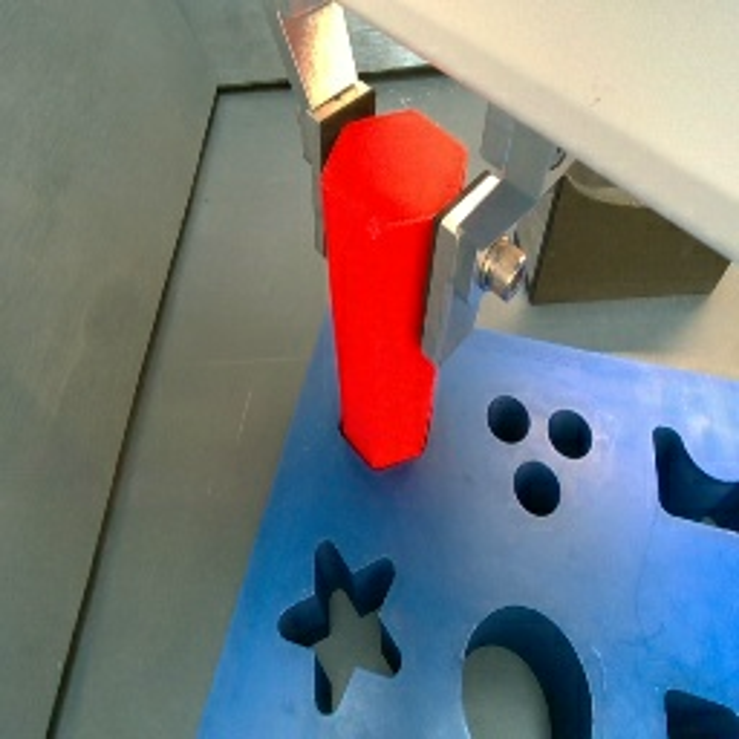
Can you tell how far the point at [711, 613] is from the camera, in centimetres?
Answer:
15.7 centimetres
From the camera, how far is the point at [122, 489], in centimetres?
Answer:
25.4 centimetres
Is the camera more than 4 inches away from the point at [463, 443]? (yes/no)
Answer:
yes
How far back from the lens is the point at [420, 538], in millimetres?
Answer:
178 millimetres
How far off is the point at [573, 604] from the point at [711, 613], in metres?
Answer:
0.046 metres
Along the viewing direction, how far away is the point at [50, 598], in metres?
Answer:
0.211 metres
